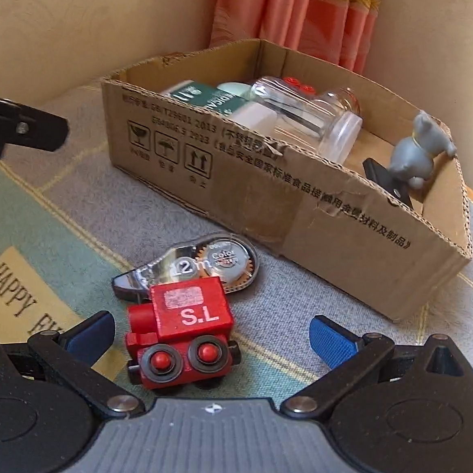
Question: With sorted(objs, key=lambda o: o.x), would the cardboard box seen at x=312, y=210 appear after or before a detection at the image's centre column?
Answer: after

Question: Does the left half of the photo contain less or more of the cardboard box seen at x=312, y=210 than the right half?
Answer: less

